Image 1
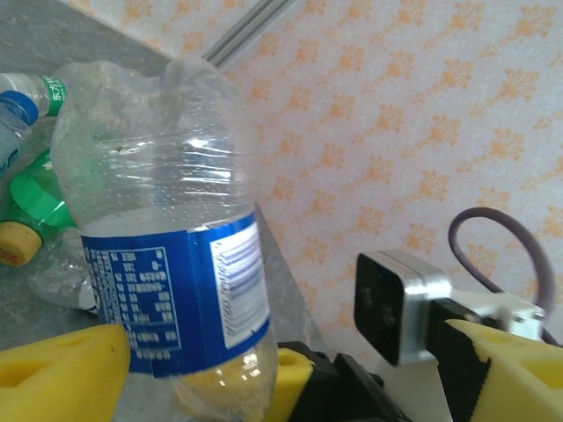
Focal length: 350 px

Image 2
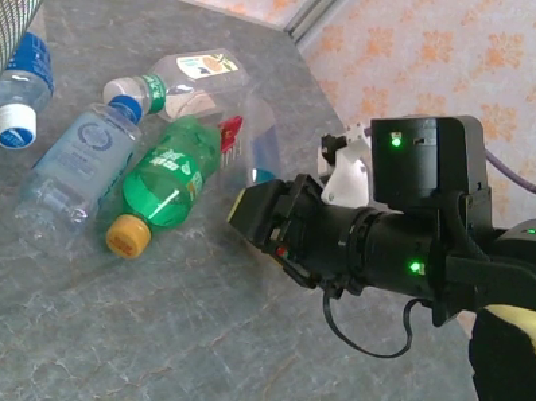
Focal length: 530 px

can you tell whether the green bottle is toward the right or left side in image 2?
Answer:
Left
